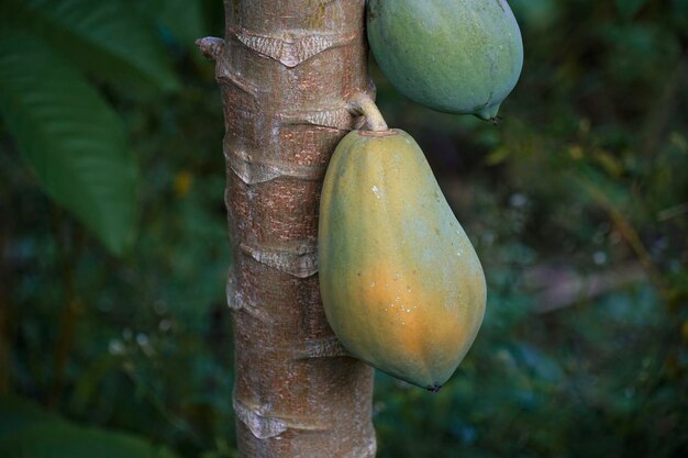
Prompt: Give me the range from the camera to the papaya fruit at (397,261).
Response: 104.6cm

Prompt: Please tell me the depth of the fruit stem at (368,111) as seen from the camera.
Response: 109.3cm

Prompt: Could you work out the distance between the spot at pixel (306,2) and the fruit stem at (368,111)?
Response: 9.4cm

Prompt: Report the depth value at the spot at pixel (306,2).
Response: 107.0cm

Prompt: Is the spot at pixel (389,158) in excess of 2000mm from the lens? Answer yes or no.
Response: no

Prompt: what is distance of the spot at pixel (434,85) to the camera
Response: 108.2cm

